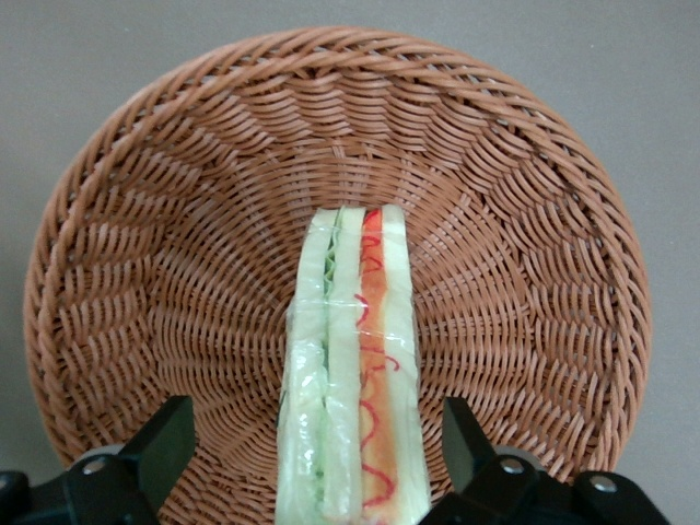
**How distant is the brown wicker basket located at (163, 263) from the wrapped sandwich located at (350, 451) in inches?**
~6.1 inches

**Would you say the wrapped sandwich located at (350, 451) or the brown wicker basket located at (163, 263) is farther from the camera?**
The brown wicker basket

